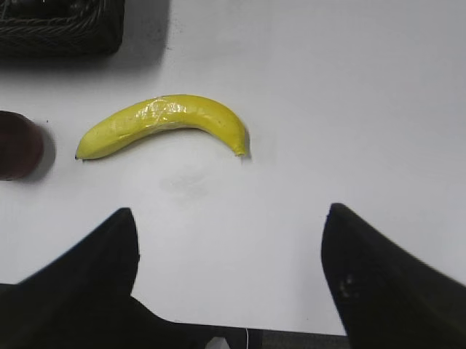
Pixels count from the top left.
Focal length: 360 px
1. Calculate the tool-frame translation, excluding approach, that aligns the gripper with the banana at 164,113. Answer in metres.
0.064 metres to the left, 0.033 metres down
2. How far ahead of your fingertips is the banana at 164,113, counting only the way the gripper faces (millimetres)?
257 millimetres
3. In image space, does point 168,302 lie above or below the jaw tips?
below
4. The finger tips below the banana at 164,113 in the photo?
yes
